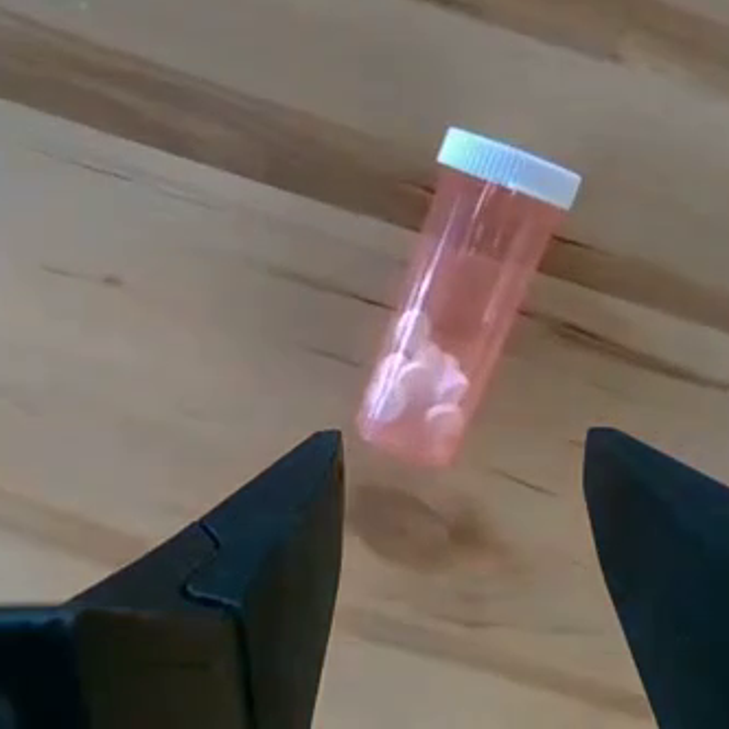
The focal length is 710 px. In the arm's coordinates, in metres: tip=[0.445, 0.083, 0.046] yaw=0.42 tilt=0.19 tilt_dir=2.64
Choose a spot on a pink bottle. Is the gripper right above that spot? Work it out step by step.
Pink bottle: pixel (458, 301)
Where the gripper would land: (481, 384)
Gap right in the picture ≈ -0.005 m
Gap up in the picture ≈ 0.018 m
Picture right, in the arm's axes = (cos(yaw), sin(yaw)) = (cos(0.42), sin(0.42)) = (0.913, 0.408)
Picture up, in the arm's axes = (-sin(yaw), cos(yaw)) = (-0.408, 0.913)
Move = gap right × picture right + gap up × picture up = -0.005 × (0.913, 0.408) + 0.018 × (-0.408, 0.913) = (-0.012, 0.014) m
New position = tip + move = (0.445, 0.083) + (-0.012, 0.014) = (0.433, 0.097) m
Length of the move = √((-0.012)² + 0.014²) = 0.018 m
Lined up (within 0.02 m)? 0.018 < 0.02, so yes
